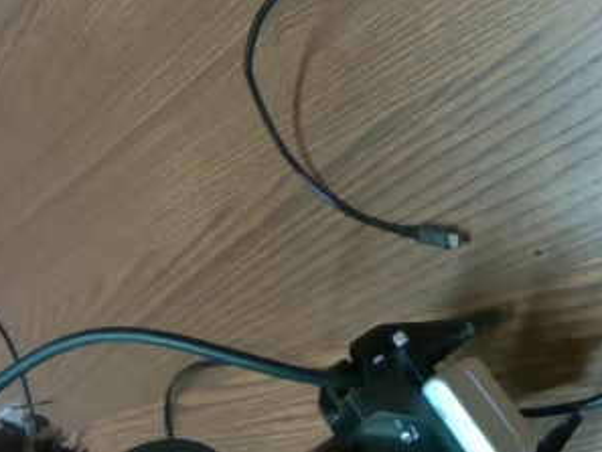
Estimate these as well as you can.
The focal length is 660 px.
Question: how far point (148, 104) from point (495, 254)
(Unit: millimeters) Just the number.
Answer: 306

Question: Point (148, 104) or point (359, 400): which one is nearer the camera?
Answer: point (359, 400)

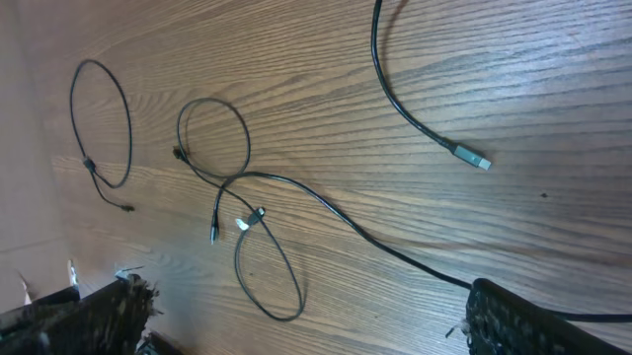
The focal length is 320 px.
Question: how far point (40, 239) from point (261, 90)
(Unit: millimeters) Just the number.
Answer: 860

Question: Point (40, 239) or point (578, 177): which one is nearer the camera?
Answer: point (578, 177)

